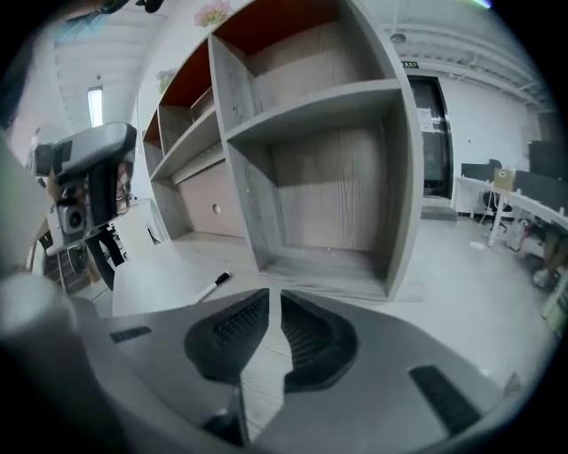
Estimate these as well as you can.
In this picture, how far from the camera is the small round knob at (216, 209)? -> 49.9 cm
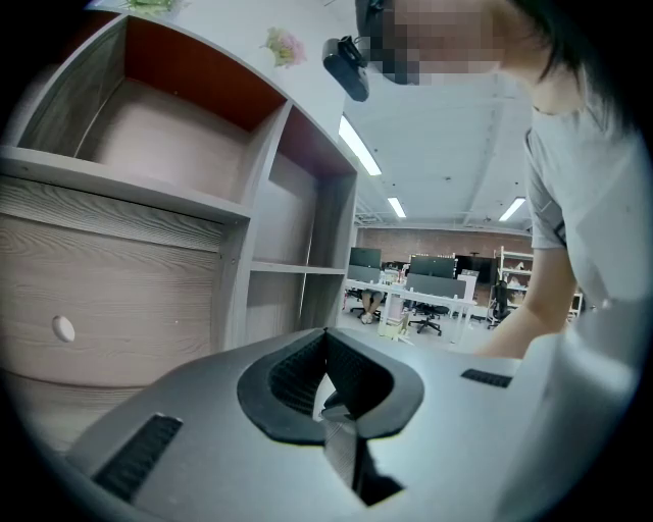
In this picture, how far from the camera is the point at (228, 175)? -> 24.7 cm
